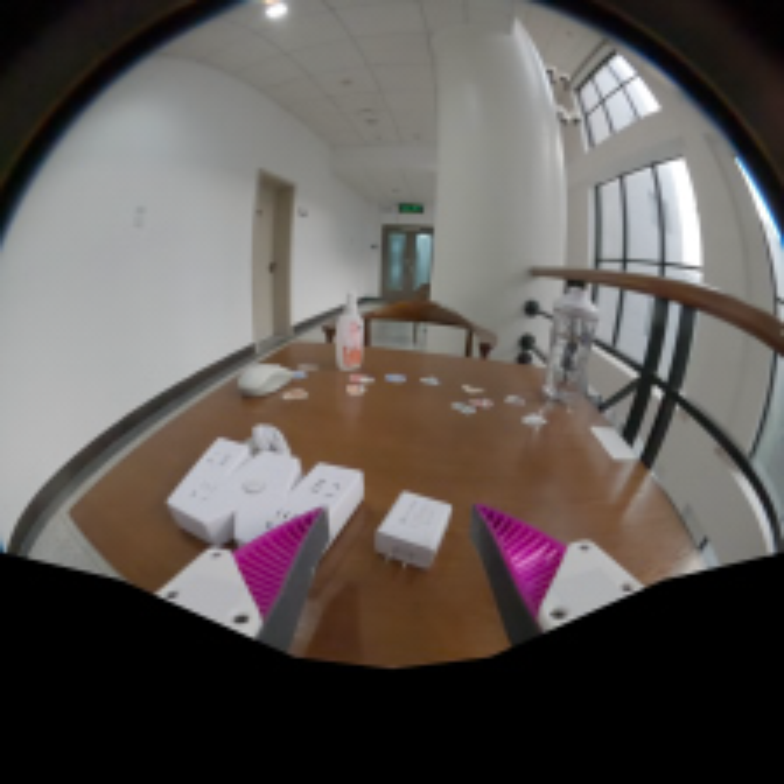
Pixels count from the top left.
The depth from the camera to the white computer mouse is 17.9 inches.
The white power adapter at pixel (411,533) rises 1.1 inches from the table.
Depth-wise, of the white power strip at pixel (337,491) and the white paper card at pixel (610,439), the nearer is the white power strip.
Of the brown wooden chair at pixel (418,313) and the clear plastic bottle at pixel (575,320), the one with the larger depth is the brown wooden chair.
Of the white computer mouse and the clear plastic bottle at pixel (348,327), the clear plastic bottle is taller.
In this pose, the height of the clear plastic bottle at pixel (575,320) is 7.6 inches.
